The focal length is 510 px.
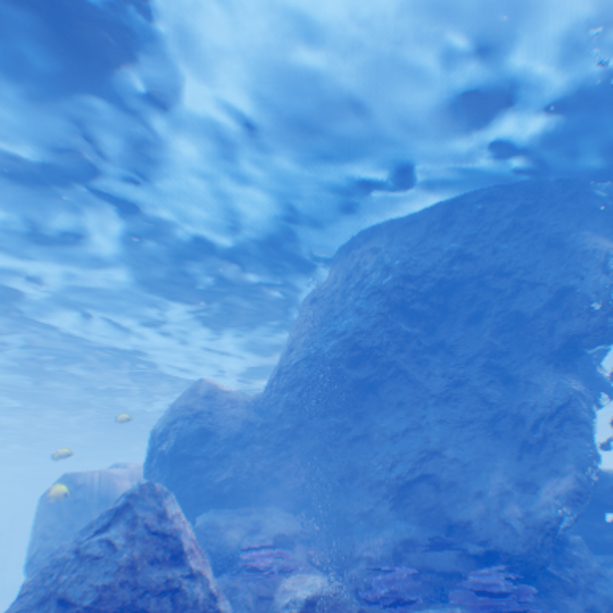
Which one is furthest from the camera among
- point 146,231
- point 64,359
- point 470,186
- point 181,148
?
point 64,359

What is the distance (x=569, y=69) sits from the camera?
10.5 m

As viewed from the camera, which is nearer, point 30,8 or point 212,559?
point 30,8

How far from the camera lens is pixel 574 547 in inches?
423

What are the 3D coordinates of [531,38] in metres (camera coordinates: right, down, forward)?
(4.25, -4.89, 9.96)

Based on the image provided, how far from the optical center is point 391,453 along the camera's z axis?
12.4 metres

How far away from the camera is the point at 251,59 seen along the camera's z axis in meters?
10.6

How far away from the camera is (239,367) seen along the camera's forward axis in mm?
27679

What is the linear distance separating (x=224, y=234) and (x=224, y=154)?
134 inches

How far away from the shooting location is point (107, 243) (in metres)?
16.4

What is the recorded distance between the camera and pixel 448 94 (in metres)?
11.1

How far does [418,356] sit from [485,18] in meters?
7.42

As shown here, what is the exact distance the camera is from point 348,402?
527 inches

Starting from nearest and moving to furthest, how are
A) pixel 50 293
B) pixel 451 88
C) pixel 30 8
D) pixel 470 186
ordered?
pixel 30 8, pixel 451 88, pixel 470 186, pixel 50 293

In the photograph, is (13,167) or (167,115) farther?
(13,167)

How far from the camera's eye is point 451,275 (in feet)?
44.5

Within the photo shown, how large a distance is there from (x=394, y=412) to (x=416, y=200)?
5.87 metres

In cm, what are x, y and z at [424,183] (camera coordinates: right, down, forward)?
(318, -312, 1373)

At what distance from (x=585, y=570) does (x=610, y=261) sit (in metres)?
7.35

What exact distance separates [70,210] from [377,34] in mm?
9355

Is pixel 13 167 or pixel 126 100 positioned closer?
pixel 126 100

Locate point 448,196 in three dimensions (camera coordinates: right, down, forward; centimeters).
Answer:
(396, -292, 1419)

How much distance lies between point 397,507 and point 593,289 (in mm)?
7079
